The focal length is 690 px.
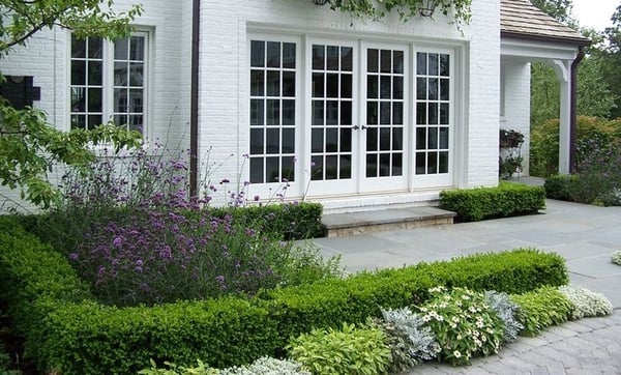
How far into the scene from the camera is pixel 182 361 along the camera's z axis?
13.7 feet

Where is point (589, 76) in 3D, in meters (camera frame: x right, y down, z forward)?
(10.42, -4.16, 25.86)

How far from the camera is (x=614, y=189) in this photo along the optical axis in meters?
12.9

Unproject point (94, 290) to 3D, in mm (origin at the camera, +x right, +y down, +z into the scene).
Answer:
(-1597, 762, 5121)

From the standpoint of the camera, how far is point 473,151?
37.6 feet

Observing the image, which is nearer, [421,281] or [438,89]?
[421,281]

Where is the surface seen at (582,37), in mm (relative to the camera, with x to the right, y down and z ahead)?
(5778, -3181, 14719)

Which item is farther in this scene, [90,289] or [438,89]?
[438,89]

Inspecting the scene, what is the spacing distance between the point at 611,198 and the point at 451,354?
917 cm

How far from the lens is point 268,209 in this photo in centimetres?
857

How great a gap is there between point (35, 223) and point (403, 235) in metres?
4.71

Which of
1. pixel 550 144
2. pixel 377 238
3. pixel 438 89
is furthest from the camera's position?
pixel 550 144

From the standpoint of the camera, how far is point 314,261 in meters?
6.29

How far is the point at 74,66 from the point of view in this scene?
8.97 m

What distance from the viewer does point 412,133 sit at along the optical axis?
11.0 m

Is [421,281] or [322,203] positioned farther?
[322,203]

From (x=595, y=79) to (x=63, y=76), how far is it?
22021mm

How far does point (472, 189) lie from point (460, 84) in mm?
1756

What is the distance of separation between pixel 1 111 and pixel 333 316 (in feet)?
9.22

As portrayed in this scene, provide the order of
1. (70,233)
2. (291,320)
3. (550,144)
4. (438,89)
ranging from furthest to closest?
(550,144) > (438,89) > (70,233) > (291,320)

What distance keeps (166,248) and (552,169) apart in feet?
45.2

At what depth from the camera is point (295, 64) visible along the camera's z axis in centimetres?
992

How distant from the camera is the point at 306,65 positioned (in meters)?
9.94
